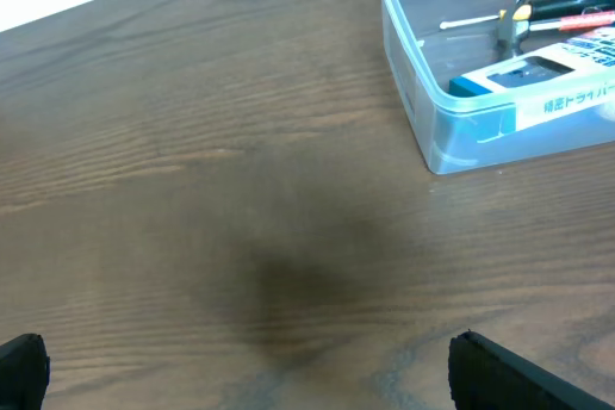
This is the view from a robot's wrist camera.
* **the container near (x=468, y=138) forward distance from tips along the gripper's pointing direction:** 18.4 cm
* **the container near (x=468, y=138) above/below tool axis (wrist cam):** Up: 0.5 cm
